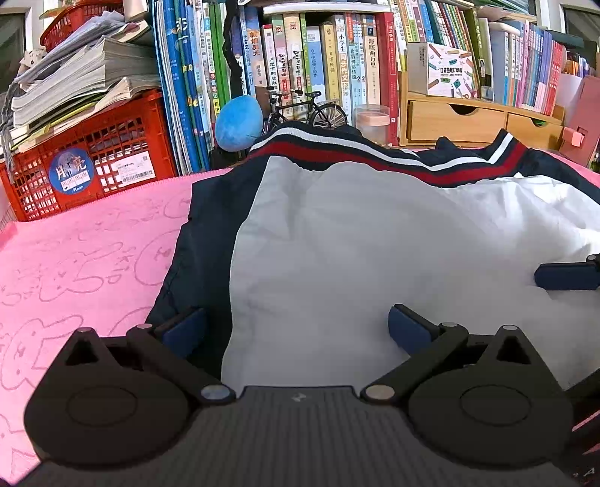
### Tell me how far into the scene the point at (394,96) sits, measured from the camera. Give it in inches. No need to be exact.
15 in.

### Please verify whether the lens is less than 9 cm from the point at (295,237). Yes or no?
No.

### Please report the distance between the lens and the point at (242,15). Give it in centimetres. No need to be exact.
29 cm.

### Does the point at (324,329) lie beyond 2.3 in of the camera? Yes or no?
Yes.

